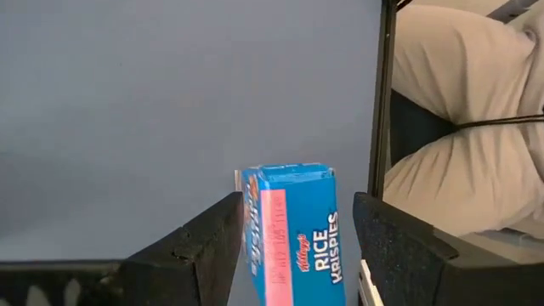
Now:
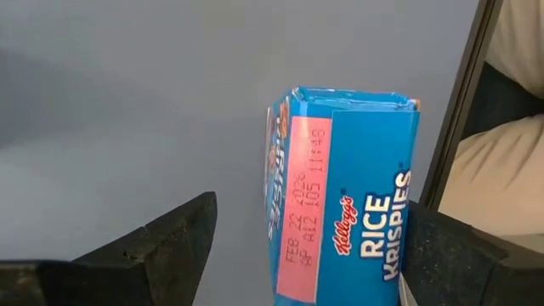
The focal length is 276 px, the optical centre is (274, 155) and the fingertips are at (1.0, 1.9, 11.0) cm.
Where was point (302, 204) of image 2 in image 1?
[274, 244]
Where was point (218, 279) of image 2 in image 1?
out of view
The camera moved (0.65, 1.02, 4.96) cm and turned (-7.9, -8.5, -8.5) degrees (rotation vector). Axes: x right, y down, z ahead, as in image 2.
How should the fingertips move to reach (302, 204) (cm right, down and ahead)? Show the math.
In image 1: (274, 244)
Lens distortion: small
With the camera's turn undone = (274, 244) rotated by (7.9, 8.5, 8.5) degrees = (304, 206)
Shift in x = 304 - 302 = 2 px, too small to triangulate
Estimated depth ~ 8.0 cm
Right of the camera = (x - centre x) * depth / focal length = (302 - 274) * 8.0 / 276 = 0.8 cm
Down from the camera = (y - centre y) * depth / focal length = (204 - 155) * 8.0 / 276 = 1.4 cm
From the fingertips = (right, down, depth) - fingertips = (0.8, 1.4, 8.0) - (1.0, 1.9, 11.0) = (-0.2, -0.5, -3.0) cm
If I closed now, would that point be between the fingertips? maybe
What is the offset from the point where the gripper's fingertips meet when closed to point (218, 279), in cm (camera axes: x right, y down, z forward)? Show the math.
In image 1: out of view, so can't triangulate
Estimated depth ~ 22.6 cm
Right of the camera = (x - centre x) * depth / focal length = (218 - 274) * 22.6 / 276 = -4.6 cm
Down from the camera = (y - centre y) * depth / focal length = (279 - 155) * 22.6 / 276 = 10.2 cm
From the fingertips = (right, down, depth) - fingertips = (-4.6, 10.2, 22.6) - (1.0, 1.9, 11.0) = (-5.6, 8.3, 11.6) cm
If I closed now, would that point be between the fingertips? no
